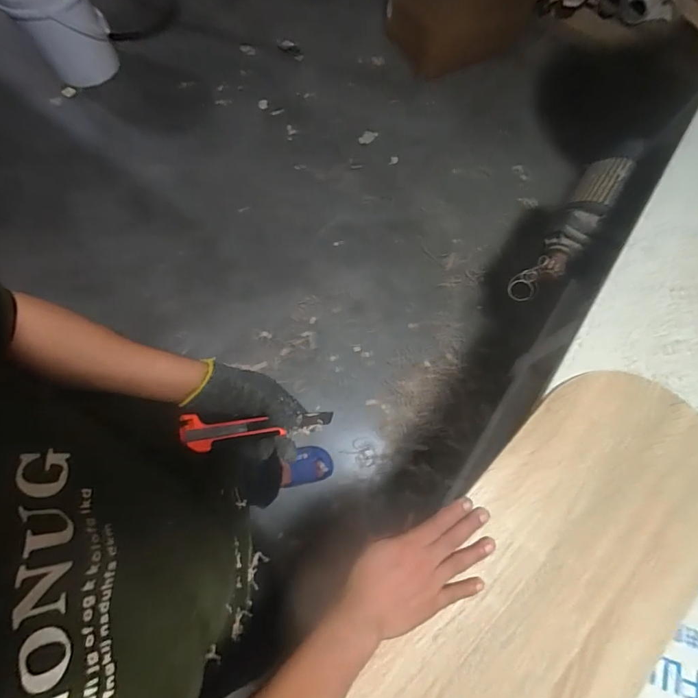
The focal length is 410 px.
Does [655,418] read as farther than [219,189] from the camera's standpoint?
No

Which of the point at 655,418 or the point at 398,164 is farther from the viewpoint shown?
the point at 398,164

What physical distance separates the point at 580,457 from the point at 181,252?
1.34 meters

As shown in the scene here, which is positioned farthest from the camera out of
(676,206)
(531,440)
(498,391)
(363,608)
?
(498,391)

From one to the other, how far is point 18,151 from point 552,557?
191.6 cm

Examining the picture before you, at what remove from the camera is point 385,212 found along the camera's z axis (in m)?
1.55

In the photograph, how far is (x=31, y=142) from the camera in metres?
1.44

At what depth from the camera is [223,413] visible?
1.532ft

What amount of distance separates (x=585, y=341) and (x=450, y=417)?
765 mm

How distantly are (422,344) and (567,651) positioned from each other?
0.99 m

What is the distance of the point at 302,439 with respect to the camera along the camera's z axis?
1.30 meters

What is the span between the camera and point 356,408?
131.4 centimetres

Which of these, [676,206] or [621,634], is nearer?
[621,634]

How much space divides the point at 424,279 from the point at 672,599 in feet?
3.67

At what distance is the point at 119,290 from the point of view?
1350 millimetres

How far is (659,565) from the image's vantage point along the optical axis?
44.9cm

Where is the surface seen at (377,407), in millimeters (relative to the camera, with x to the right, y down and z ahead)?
(93, 177, 1307)

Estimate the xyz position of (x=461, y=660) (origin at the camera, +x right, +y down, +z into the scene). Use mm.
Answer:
(111, 302, 427)

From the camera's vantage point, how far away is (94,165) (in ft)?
4.65

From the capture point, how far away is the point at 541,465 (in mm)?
472

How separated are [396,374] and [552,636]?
0.94m

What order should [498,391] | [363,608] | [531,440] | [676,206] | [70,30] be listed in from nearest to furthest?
[363,608] < [531,440] < [676,206] < [498,391] < [70,30]

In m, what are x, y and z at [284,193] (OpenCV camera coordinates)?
(-0.244, -0.602, 1.520)
